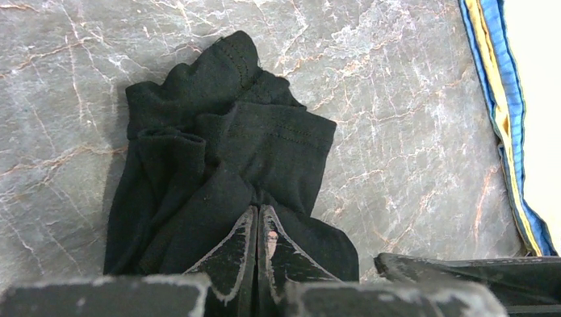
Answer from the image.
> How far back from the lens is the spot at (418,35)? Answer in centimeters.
approximately 28.1 centimeters
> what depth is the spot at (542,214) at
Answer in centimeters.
approximately 42.2 centimeters
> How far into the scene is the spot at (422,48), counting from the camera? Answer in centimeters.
approximately 28.6 centimeters
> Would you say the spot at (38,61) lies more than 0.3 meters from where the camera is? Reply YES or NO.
NO
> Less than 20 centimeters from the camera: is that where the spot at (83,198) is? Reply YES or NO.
YES
